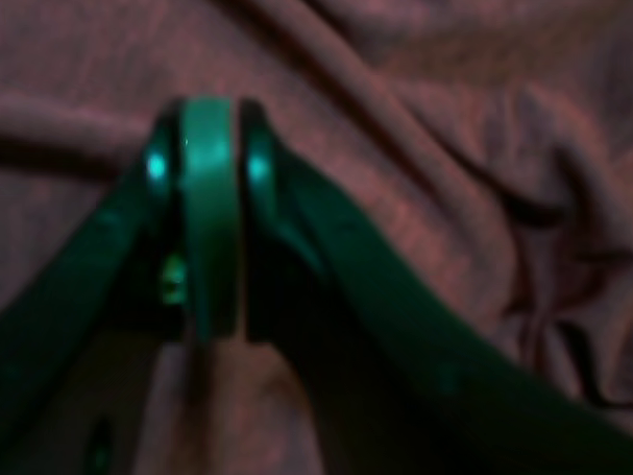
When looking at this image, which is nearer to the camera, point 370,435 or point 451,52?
point 370,435

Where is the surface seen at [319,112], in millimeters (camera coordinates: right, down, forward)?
(0, -30, 135)

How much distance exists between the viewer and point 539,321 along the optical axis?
152mm

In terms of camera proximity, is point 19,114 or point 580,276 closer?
point 19,114

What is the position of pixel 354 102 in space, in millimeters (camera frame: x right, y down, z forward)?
(8, -31, 133)

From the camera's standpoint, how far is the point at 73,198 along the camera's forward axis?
11.6 centimetres

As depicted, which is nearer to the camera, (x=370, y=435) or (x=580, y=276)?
(x=370, y=435)

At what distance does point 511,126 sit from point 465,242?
32mm

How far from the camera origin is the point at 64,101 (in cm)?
11.5

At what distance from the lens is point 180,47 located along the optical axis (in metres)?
0.124

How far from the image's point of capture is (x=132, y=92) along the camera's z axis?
120 millimetres

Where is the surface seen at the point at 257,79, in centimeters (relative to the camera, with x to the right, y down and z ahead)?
(-1.4, -3.7, 13.0)

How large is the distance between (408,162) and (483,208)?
0.86 inches

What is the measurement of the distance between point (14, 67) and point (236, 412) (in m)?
0.088

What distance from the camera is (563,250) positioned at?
0.155 m

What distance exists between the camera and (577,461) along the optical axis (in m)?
0.053

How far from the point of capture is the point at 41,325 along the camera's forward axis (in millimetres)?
61

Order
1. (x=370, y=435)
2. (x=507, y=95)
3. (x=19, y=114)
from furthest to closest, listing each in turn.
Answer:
(x=507, y=95), (x=19, y=114), (x=370, y=435)

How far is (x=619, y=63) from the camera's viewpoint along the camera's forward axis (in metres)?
0.159

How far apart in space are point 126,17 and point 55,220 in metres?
0.048

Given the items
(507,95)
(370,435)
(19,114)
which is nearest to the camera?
(370,435)

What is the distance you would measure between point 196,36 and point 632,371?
135mm

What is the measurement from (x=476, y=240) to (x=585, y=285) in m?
0.032
